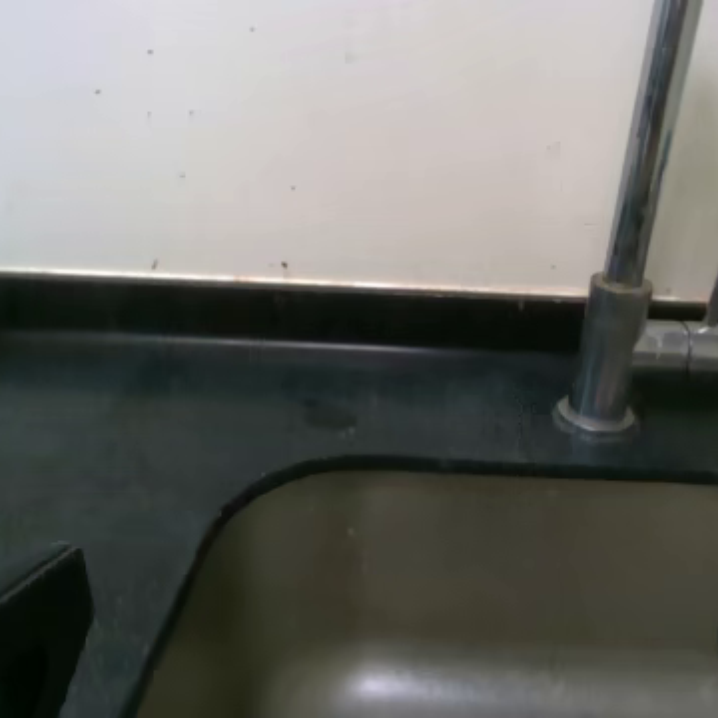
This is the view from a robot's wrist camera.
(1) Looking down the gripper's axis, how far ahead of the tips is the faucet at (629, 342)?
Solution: 11.6 in.
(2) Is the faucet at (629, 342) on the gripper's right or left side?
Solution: Right.
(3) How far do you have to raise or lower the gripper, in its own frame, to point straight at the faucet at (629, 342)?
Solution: 4.0 in down.
